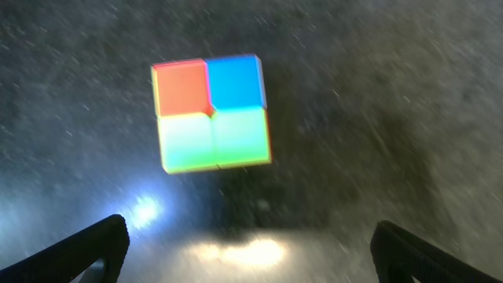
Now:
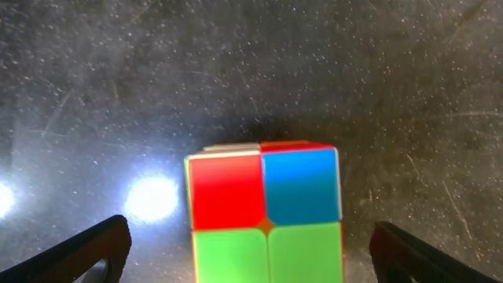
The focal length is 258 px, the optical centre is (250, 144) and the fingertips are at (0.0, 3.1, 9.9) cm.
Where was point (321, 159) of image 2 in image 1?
[247, 65]
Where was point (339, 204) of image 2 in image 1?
[262, 95]
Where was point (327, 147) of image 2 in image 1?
[251, 57]
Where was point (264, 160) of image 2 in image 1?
[208, 67]
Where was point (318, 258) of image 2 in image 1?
[248, 132]
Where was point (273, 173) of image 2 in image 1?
[215, 75]
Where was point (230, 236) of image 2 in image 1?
[184, 118]
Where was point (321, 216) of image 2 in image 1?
[248, 101]
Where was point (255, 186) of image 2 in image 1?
[202, 84]
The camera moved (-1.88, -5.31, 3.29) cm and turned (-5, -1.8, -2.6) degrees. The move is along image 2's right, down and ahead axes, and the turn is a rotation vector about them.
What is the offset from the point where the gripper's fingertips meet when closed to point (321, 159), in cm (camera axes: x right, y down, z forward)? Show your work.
Match in image 1: (247, 65)
Lens distortion: small
Without the rotation = (247, 65) rotated by (5, 1.8, 2.6) degrees = (259, 40)
Parallax in y = 40 - 159 = -119 px
Pixels from centre = 40 - 144 = -104 px
Depth = (focal length * move down - pixels from centre * move ahead) / parallax = (258 * (-5.31) - (-104) * 3.29) / (-119) = (-1369.98 - (-342.16)) / (-119) = -1027.82 / (-119) = 8.6 cm
Right of the camera = (x - centre x) * depth / focal length = (321 - 250) * 8.6 / 258 = 2.4 cm
Down from the camera = (y - centre y) * depth / focal length = (159 - 144) * 8.6 / 258 = 0.5 cm
From the fingertips = (right, down, depth) - fingertips = (2.4, 0.5, 8.6) - (0.0, 3.1, 9.9) = (2.4, -2.6, -1.3) cm
Between the fingers? no
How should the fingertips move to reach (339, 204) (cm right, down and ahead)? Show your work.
Match in image 1: (262, 95)
Lens distortion: small
Without the rotation = (262, 95) rotated by (5, 1.8, 2.6) degrees = (273, 72)
Parallax in y = 72 - 204 = -132 px
Pixels from centre = 72 - 144 = -72 px
Depth = (focal length * move down - pixels from centre * move ahead) / parallax = (258 * (-5.31) - (-72) * 3.29) / (-132) = (-1369.98 - (-236.88)) / (-132) = -1133.1 / (-132) = 8.6 cm
Right of the camera = (x - centre x) * depth / focal length = (339 - 250) * 8.6 / 258 = 3.0 cm
Down from the camera = (y - centre y) * depth / focal length = (204 - 144) * 8.6 / 258 = 2.0 cm
From the fingertips = (right, down, depth) - fingertips = (3.0, 2.0, 8.6) - (0.0, 3.1, 9.9) = (3.0, -1.1, -1.3) cm
Between the fingers? maybe
